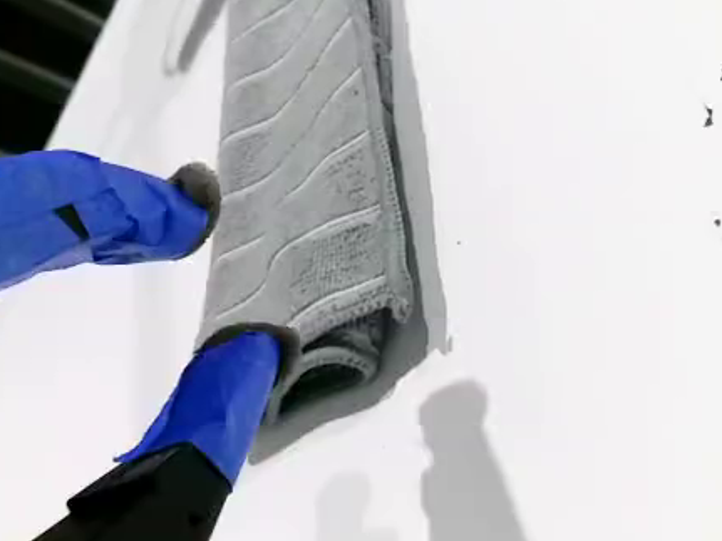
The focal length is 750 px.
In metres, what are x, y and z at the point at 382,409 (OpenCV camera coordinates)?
(0.005, 0.031, 0.167)

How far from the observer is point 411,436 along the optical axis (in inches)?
6.22

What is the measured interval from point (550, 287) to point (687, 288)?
2.7 cm

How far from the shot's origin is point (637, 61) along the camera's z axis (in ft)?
0.443

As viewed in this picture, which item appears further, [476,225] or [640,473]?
[476,225]

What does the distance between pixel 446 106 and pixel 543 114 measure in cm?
3.4

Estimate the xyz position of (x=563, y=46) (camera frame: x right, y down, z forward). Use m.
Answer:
(0.040, -0.045, 0.152)

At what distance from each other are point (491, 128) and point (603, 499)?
81 millimetres

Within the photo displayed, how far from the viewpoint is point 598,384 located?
12.6cm

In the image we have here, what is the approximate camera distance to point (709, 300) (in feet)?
0.372

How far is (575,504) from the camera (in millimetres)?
123

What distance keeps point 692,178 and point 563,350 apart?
0.115ft

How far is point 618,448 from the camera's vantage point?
12.0 cm

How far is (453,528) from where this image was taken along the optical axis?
143 mm

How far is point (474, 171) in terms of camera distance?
16.6cm

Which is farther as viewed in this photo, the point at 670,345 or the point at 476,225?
the point at 476,225

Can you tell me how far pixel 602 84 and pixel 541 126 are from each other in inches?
0.59

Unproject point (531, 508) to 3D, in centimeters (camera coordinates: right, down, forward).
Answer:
(2.9, 4.0, 13.0)

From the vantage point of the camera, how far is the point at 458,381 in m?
0.152

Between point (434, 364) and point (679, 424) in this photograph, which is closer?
point (679, 424)
